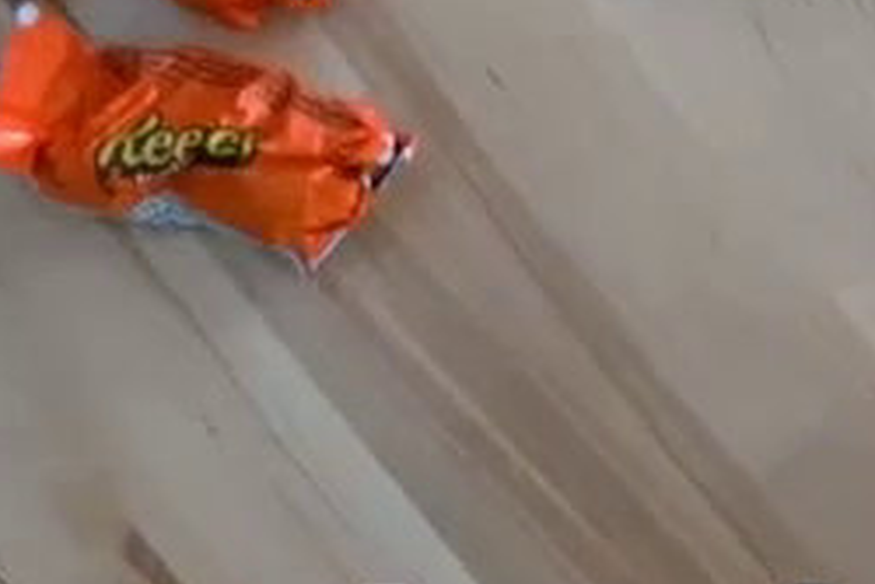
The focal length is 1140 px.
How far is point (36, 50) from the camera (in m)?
0.20
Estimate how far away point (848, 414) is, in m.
0.22
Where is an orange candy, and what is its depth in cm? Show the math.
Location: (162, 138)
Opposite edges: (171, 222), (215, 53)
Size in pixels = √((215 − 171)² + (222 − 53)²) = 175 px
Real size ≈ 3.1 cm
Depth = focal length × real size ÷ size in pixels = 1140 × 3.1 ÷ 175 = 20.2 cm
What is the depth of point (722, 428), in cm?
22.0
